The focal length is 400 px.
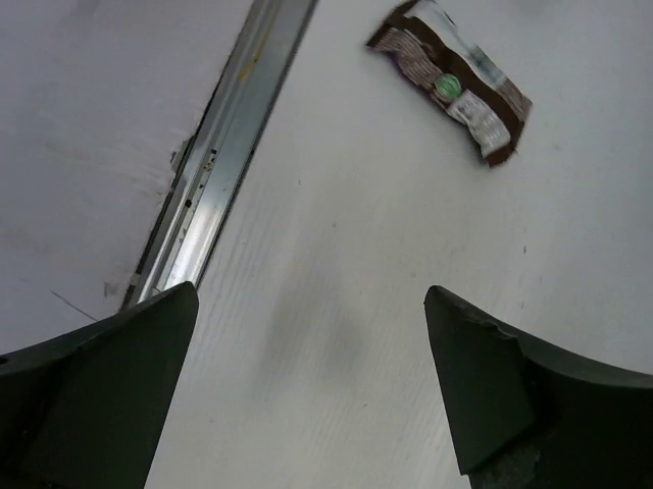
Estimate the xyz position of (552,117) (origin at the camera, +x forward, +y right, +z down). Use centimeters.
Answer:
(29.5, 16.8, -9.9)

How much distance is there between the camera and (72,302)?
0.26 meters

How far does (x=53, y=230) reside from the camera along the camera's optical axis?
0.26 m

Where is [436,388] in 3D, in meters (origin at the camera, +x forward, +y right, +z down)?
(0.275, 0.075, 0.095)

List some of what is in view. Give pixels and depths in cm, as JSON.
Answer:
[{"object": "bar", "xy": [454, 76], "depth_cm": 27.3}]

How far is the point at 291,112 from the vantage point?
0.919 feet

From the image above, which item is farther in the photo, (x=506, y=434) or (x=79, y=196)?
(x=79, y=196)

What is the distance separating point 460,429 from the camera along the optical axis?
0.371ft

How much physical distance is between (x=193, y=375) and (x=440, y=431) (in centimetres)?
17.2

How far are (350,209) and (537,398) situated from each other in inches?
8.45

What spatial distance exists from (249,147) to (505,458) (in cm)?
24.4

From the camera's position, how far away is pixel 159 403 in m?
0.12

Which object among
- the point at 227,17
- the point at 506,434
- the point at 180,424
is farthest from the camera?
the point at 227,17

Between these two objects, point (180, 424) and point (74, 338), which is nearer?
point (74, 338)

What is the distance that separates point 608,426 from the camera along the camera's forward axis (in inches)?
2.15

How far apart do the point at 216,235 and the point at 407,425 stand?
0.18 metres

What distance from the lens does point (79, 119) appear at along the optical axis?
266 mm

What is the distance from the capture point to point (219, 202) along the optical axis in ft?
0.90
